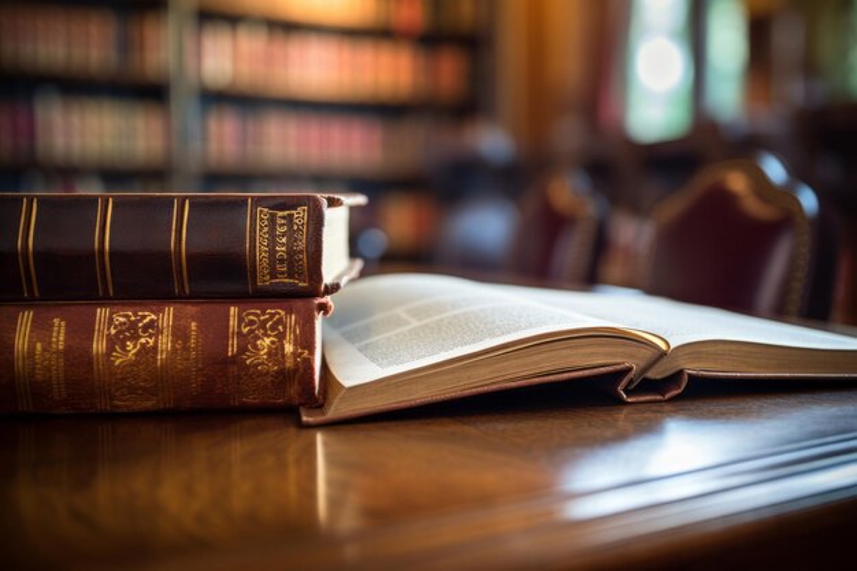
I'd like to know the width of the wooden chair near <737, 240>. I'd estimate 0.5 m.
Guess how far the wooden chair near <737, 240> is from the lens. I'd estimate 3.1 m.
